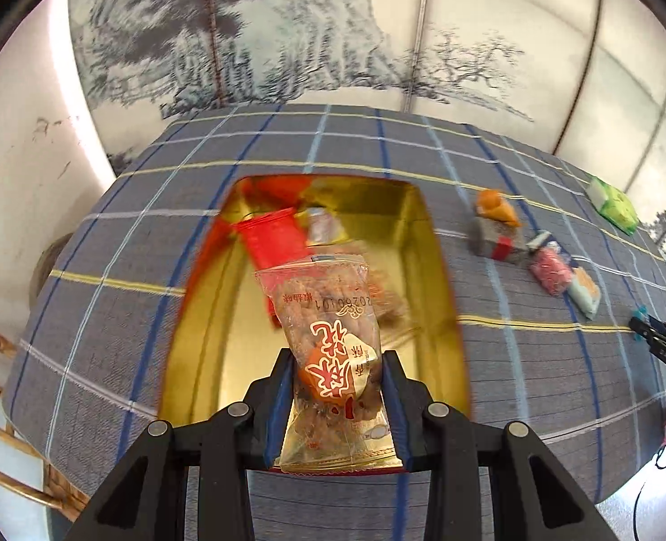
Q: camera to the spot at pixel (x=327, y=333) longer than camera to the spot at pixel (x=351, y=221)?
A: no
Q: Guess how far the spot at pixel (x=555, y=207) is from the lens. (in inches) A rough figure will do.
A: 14 inches
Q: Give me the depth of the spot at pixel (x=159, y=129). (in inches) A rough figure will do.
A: 25 inches
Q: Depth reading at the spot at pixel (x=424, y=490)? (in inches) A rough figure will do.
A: 5 inches
